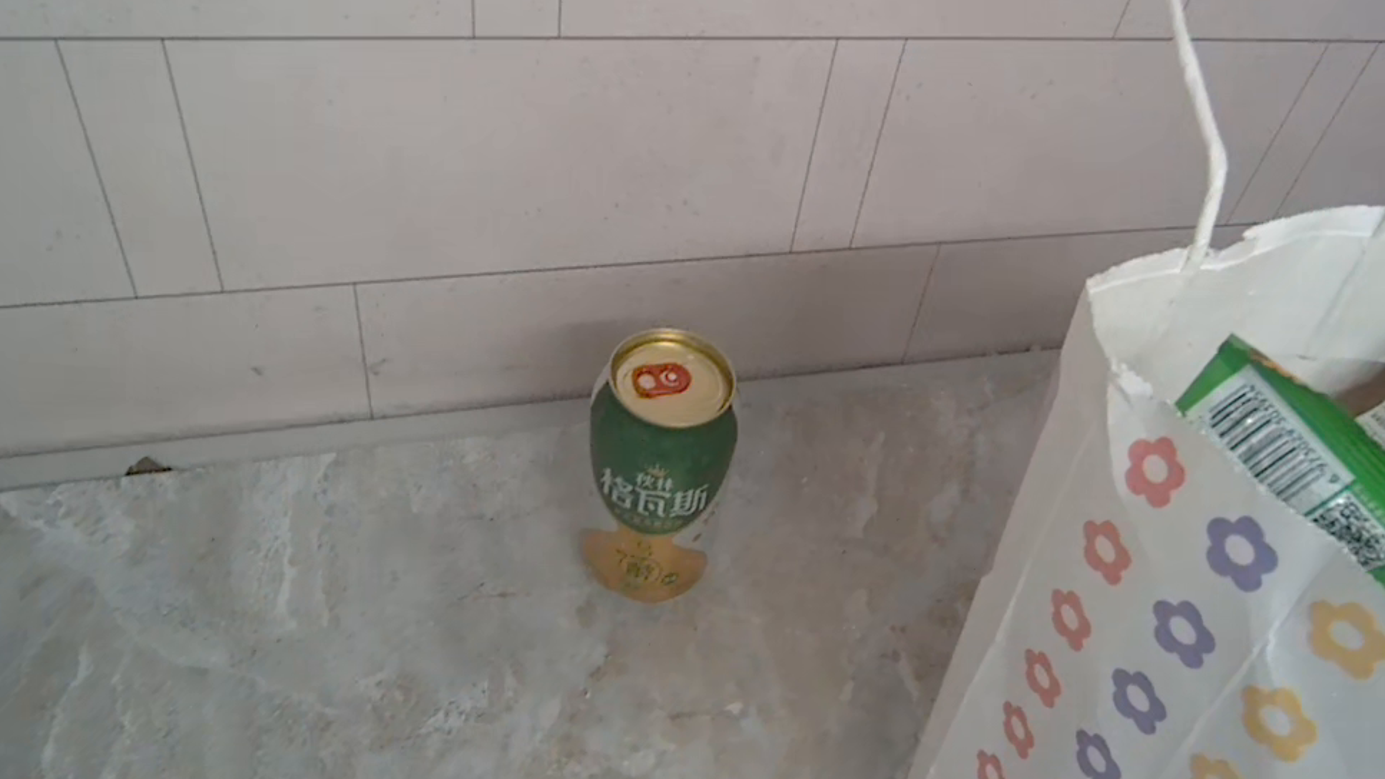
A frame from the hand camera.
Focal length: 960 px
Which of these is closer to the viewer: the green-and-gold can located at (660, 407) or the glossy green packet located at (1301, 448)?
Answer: The glossy green packet.
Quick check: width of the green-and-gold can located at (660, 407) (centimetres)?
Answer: About 5.7 cm.
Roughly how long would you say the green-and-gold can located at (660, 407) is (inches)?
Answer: About 4.7 in.
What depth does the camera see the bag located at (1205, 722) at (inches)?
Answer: About 7.6 in.
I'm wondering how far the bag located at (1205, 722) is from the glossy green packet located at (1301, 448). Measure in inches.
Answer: About 2.5 in.
